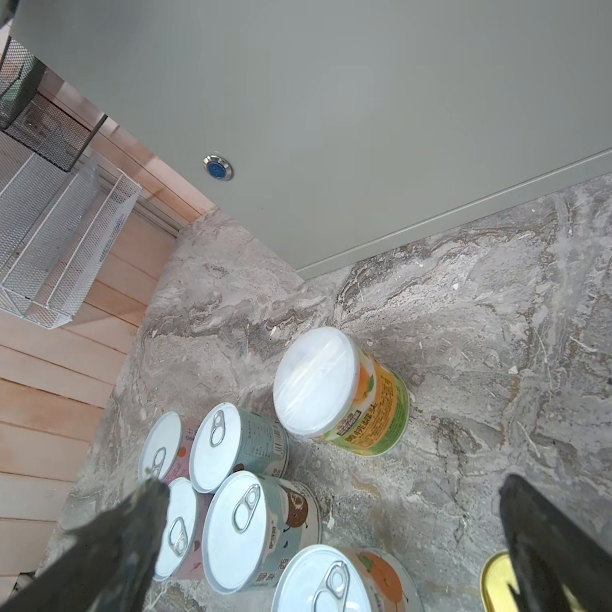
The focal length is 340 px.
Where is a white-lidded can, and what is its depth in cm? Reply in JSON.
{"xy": [331, 579], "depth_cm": 20.1}
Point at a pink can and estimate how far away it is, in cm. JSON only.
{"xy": [165, 457], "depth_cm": 36.6}
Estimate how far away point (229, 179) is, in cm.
32.6
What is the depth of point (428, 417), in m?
0.269
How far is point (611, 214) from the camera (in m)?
0.250
